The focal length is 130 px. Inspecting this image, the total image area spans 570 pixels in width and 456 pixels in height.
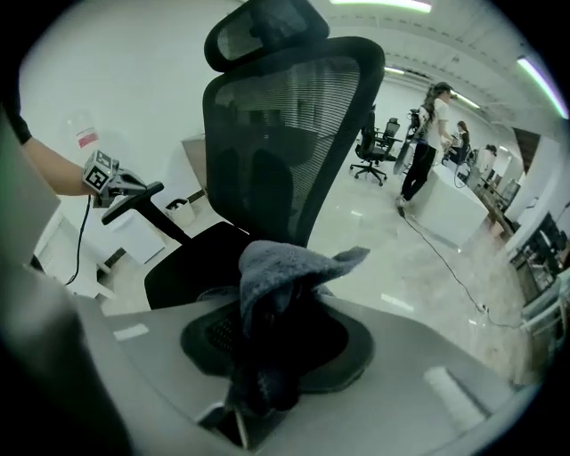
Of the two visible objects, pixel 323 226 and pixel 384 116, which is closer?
pixel 323 226

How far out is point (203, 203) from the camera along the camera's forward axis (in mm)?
1561

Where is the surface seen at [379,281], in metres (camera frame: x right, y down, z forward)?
(0.722, 0.415, 0.821)

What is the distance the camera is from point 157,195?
115.7 cm

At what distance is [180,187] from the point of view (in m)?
1.362

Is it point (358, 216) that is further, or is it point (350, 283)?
point (358, 216)

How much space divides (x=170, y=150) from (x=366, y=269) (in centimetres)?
216.9

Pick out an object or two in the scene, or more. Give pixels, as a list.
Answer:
- bunched dark grey terry cloth [283,264]

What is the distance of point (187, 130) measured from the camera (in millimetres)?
1135

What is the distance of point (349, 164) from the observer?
2396 millimetres

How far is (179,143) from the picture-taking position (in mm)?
1137

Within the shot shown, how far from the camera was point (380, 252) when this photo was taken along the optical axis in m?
0.996

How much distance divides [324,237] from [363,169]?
5.277 feet

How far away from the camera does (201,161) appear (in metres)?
1.122

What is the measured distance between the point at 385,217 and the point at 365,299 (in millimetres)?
996

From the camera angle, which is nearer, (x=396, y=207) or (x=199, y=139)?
(x=199, y=139)

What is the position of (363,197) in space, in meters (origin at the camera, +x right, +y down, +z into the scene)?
(1.062, -0.367, 1.569)

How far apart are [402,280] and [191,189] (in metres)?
2.365
